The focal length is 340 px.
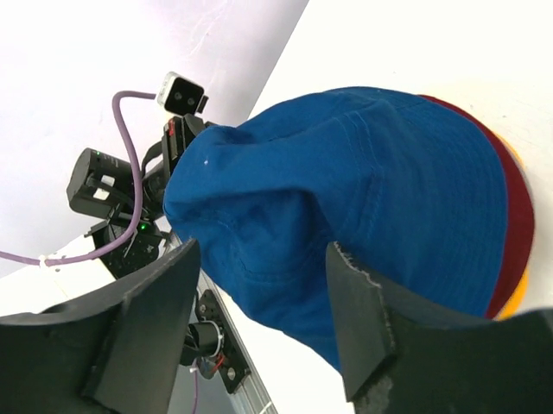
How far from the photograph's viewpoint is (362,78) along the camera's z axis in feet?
1.625

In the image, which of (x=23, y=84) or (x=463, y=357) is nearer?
(x=463, y=357)

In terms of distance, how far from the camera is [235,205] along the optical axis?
0.175 meters

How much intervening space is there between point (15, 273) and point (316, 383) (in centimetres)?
41.3

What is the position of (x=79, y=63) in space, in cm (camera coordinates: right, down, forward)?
(-32.3, -24.3, 54.6)

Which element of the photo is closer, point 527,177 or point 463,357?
point 463,357

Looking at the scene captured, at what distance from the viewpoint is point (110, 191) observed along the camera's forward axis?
37.2 cm

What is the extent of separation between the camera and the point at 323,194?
14.8 cm

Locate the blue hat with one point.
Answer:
(363, 172)

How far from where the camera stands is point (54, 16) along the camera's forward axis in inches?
19.53

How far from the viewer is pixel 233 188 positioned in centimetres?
16.6

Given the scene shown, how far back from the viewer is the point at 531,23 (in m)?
0.345

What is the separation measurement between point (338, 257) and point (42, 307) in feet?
1.314

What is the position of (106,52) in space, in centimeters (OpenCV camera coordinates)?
(-28.1, -26.5, 55.3)

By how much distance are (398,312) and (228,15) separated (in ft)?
2.169

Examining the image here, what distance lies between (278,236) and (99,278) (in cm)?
33.4

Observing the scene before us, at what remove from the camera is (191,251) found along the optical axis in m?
0.139

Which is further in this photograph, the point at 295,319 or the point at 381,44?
the point at 381,44
